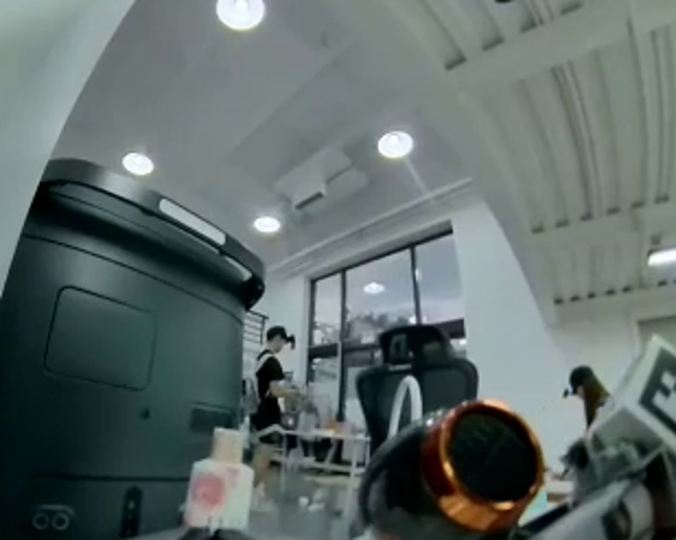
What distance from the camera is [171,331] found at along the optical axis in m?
0.466

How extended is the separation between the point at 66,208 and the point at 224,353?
14.29 inches

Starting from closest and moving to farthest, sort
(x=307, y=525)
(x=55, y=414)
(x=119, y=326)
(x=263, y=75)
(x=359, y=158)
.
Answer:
1. (x=55, y=414)
2. (x=119, y=326)
3. (x=307, y=525)
4. (x=263, y=75)
5. (x=359, y=158)

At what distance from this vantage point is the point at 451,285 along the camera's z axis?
561.1 centimetres

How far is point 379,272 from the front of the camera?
253.62 inches

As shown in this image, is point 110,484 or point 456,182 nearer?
point 110,484

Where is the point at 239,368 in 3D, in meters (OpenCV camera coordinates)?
(-0.183, 0.188, 0.603)

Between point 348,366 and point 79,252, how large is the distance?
5963mm

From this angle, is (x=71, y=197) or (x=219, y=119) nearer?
(x=71, y=197)

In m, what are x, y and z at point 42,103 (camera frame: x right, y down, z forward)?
(-0.196, -0.142, 0.179)

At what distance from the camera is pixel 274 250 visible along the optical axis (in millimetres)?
6830

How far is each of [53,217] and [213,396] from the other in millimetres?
391

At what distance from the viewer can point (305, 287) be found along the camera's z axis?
6932 millimetres

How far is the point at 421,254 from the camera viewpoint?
614.5 cm

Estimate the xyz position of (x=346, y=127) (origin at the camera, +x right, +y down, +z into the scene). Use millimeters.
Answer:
(202, -2055, 5057)

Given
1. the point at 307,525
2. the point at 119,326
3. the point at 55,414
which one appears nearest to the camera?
the point at 55,414

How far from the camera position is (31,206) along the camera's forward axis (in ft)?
1.107

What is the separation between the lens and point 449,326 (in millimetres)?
5372

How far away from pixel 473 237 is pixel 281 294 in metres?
3.757

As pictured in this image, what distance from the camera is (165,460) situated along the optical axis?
380 millimetres

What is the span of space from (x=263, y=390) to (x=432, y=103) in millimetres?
2262

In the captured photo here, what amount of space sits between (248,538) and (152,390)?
408mm
